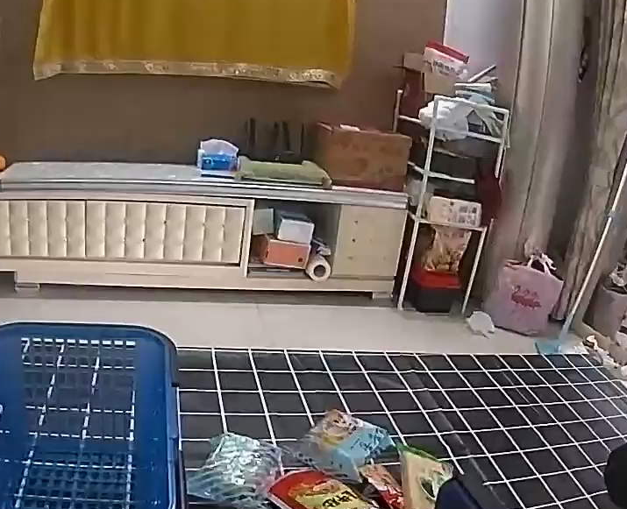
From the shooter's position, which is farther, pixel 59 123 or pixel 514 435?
pixel 59 123

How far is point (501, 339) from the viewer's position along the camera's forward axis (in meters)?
1.960

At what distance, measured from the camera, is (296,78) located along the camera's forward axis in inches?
78.75

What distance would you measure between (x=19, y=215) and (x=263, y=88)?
3.387ft

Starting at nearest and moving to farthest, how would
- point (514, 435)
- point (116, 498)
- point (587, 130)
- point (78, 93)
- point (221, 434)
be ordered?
point (116, 498), point (221, 434), point (514, 435), point (78, 93), point (587, 130)

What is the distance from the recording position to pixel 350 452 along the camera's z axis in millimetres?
488

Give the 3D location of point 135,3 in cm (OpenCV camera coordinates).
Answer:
(-60.0, -93.4, 173.4)

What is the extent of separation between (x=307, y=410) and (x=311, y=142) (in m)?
1.676

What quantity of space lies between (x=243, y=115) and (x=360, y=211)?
1.929 feet

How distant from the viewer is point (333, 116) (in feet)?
7.058

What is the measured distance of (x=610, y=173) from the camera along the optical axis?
2.006 m

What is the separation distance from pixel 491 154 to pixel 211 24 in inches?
45.46

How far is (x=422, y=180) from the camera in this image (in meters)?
1.980

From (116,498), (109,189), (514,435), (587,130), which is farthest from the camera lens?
(587,130)

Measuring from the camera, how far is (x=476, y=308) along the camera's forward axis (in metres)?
2.138

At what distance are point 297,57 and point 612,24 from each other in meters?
1.341

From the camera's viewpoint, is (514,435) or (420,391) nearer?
(514,435)

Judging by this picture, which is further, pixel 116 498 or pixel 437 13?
pixel 437 13

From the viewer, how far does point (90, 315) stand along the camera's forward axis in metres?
1.613

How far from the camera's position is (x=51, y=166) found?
1.781 metres

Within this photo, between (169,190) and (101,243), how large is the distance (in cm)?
29.5

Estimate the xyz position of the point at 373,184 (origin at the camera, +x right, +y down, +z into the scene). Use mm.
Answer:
(228, -264, 2011)

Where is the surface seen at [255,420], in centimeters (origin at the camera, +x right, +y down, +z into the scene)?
(-5.7, 17.2, 53.7)
